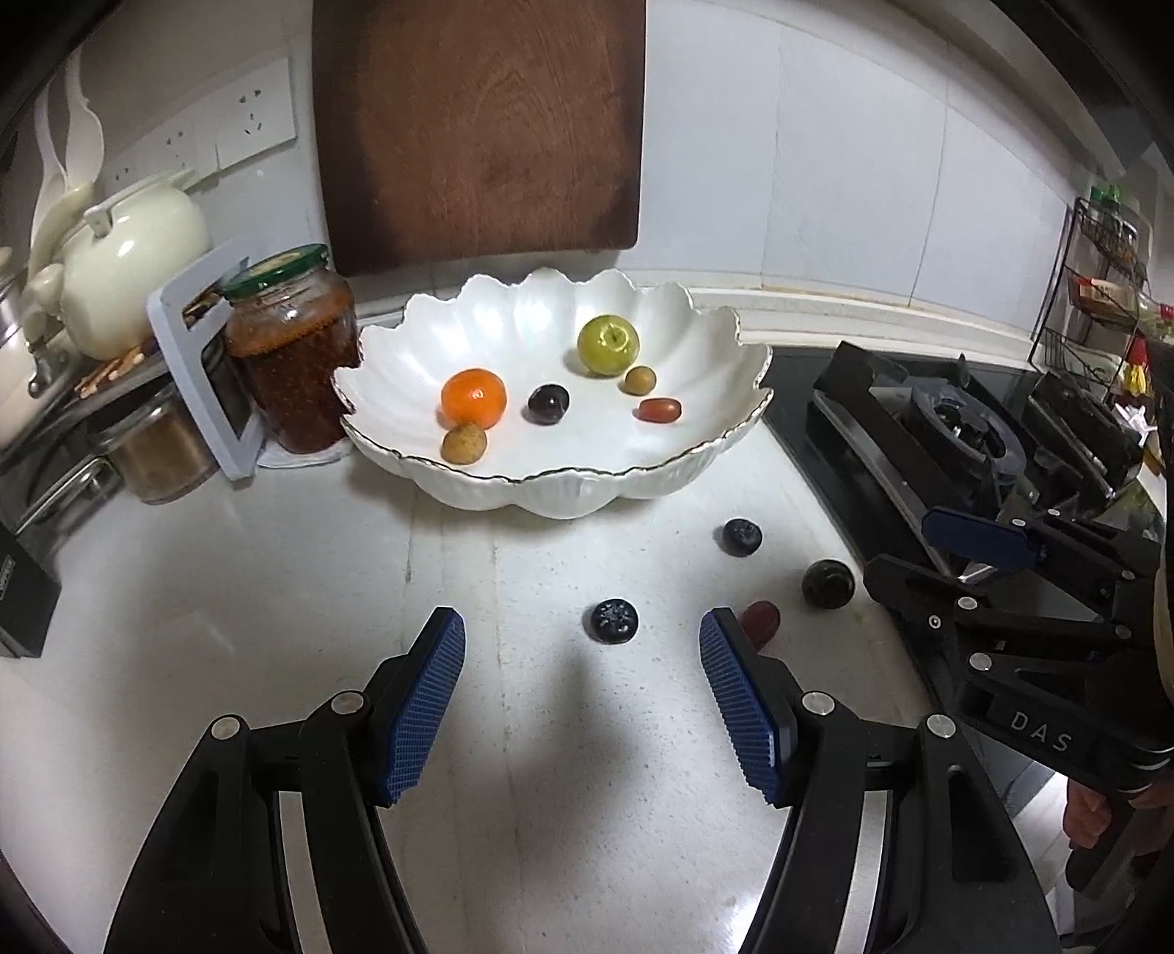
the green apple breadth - 4.6 centimeters.
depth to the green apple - 32.1 centimeters.
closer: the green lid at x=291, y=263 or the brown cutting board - The green lid.
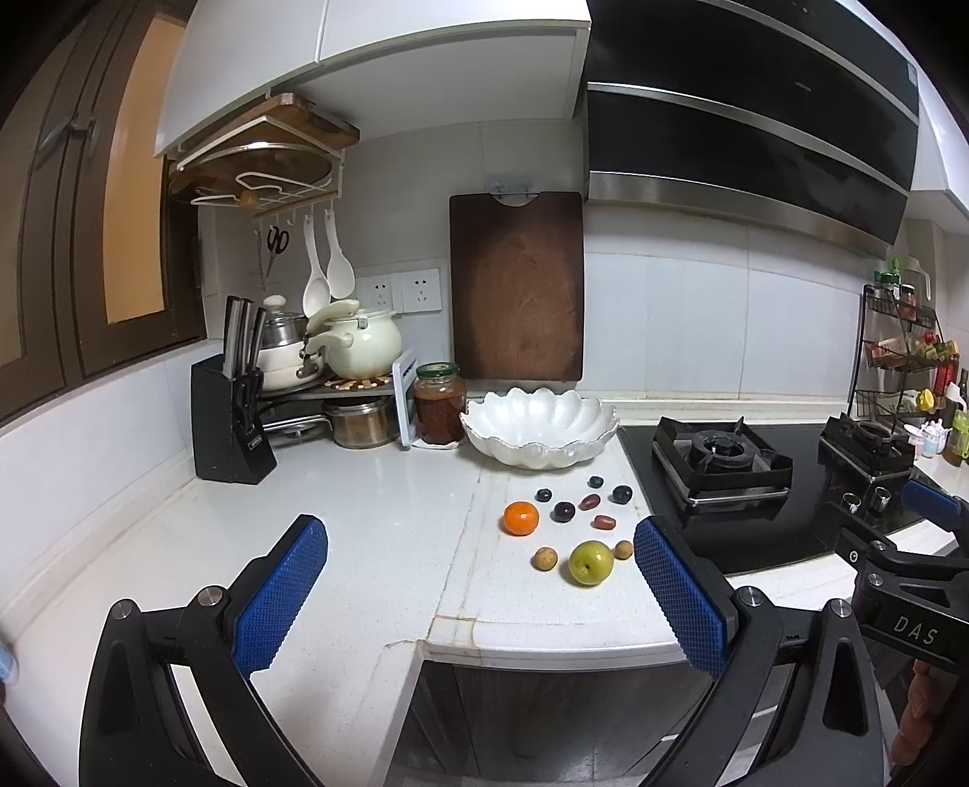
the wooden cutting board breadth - 26.5 centimeters.
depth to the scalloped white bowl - 73.4 centimeters.
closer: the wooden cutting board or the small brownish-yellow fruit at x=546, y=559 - The small brownish-yellow fruit.
